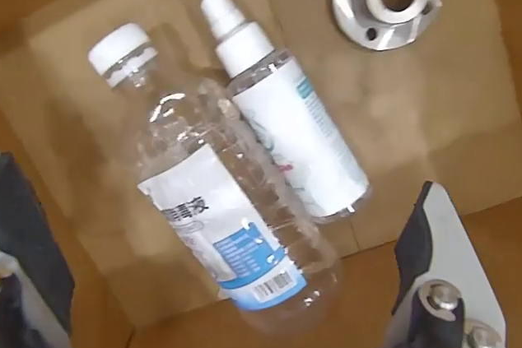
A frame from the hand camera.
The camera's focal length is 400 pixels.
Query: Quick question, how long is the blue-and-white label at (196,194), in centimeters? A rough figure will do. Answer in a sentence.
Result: The true length of the blue-and-white label at (196,194), not its pixel size, is 9 centimetres.
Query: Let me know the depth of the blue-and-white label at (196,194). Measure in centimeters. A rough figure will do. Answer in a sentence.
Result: Judging by eye, the blue-and-white label at (196,194) is 19 centimetres from the camera.
